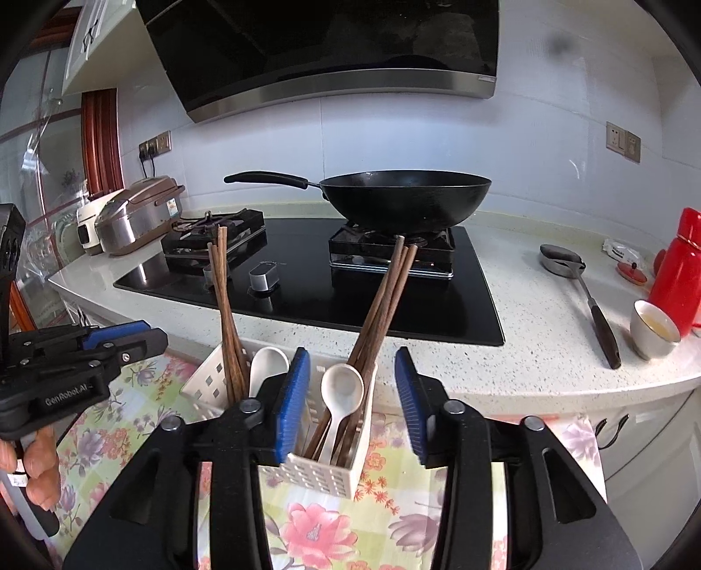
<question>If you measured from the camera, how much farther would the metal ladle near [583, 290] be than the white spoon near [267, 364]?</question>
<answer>Something like 6.2 in.</answer>
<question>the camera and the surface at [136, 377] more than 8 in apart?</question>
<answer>yes</answer>
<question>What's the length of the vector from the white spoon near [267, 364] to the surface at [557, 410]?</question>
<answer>Looks like 12.6 in.</answer>
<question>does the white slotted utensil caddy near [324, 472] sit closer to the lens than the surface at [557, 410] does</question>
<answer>yes</answer>
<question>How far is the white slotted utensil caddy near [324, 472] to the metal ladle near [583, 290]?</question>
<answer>Just about 20.9 in.</answer>
